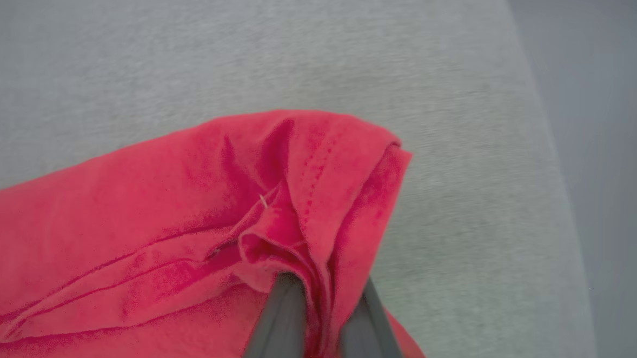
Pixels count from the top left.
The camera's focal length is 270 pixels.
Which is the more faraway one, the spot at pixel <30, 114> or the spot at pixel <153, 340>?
The farther one is the spot at pixel <30, 114>.

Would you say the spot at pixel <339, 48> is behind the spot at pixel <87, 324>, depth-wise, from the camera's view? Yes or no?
Yes.

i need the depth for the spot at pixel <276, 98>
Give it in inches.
Depth: 7.5 inches.

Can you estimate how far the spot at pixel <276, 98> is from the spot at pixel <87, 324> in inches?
It's about 7.3 inches.

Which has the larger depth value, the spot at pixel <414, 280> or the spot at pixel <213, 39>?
It's the spot at pixel <213, 39>.

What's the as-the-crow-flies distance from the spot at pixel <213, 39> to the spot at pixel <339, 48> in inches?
About 3.9 inches.

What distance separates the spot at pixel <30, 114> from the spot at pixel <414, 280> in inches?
The distance is about 11.9 inches.

